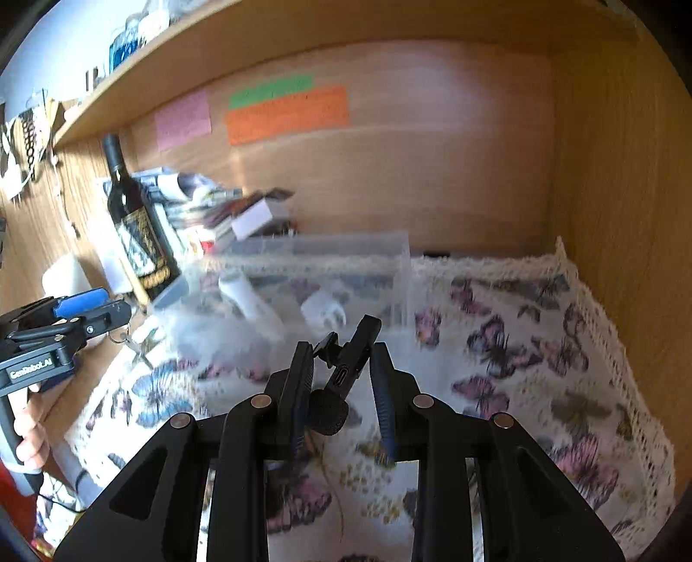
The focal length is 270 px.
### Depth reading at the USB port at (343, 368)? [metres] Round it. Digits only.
0.11

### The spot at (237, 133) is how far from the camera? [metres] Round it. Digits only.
0.36

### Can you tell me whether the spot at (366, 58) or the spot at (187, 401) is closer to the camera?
spot at (187, 401)

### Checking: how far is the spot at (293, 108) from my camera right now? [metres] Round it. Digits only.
0.33

